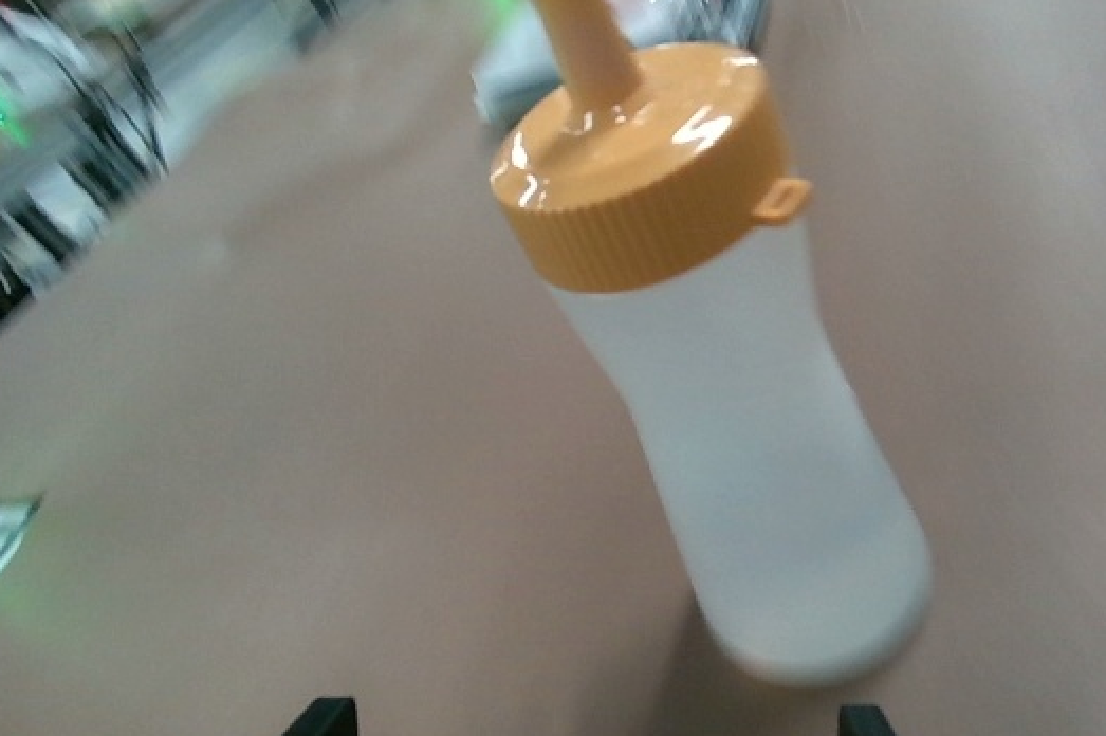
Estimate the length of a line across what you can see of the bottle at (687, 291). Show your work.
Actual size ≈ 4.7 cm
Endpoints: (580, 333), (807, 245)
Size in pixels = sqrt((807 - 580)^2 + (333 - 245)^2) = 243 px
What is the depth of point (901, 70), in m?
0.44
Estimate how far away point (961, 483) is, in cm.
25.6
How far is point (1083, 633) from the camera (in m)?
0.21
